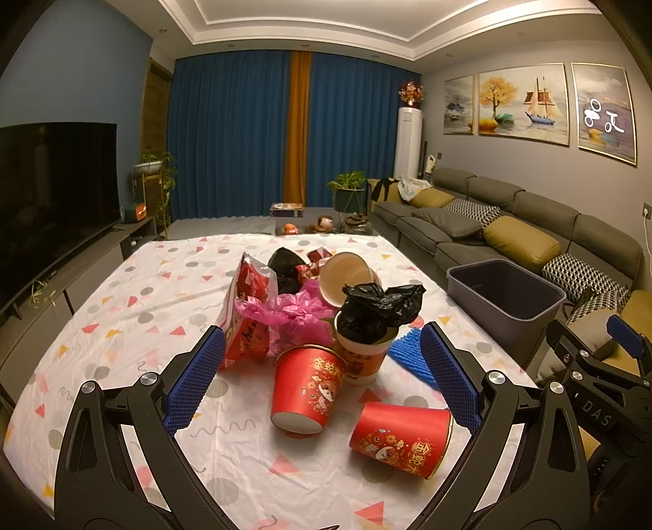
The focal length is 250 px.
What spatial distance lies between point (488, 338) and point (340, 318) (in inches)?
11.01

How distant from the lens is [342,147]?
3110 mm

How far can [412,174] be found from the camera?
10.117 feet

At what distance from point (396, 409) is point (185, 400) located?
7.11 inches

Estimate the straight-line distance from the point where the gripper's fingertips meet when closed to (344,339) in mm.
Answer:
129

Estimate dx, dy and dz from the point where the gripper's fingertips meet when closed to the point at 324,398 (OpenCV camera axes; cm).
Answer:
(0.1, 9.1, 7.2)

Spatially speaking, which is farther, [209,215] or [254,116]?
[209,215]

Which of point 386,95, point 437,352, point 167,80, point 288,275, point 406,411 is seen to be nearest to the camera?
point 437,352

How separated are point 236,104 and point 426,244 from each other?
9.094 ft

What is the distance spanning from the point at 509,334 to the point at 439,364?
33.6cm

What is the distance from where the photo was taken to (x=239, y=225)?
2855mm

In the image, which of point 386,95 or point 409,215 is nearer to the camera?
point 409,215

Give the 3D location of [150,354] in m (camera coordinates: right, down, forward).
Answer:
(-0.240, 0.131, 0.264)

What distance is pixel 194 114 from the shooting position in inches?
98.36

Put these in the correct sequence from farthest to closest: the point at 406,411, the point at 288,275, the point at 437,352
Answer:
1. the point at 288,275
2. the point at 406,411
3. the point at 437,352

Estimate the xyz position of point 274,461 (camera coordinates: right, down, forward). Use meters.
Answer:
(-0.046, 0.187, 0.171)

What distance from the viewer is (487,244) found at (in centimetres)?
163.5

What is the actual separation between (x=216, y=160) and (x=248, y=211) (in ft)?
2.703

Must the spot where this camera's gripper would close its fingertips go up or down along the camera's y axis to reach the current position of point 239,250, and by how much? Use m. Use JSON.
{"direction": "up", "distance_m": 0.060}

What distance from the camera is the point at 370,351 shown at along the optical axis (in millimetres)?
240

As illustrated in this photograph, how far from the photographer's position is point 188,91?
2.338 metres

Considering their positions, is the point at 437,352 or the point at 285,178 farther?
the point at 285,178

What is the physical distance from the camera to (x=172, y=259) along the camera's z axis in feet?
1.761

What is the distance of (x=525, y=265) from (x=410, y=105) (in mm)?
2660

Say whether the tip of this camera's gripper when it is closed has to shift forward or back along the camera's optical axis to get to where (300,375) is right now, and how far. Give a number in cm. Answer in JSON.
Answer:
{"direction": "forward", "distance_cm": 8.8}

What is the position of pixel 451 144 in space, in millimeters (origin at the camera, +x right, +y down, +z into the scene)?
(1579, -1423, 2533)

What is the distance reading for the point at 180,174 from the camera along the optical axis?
2770 millimetres
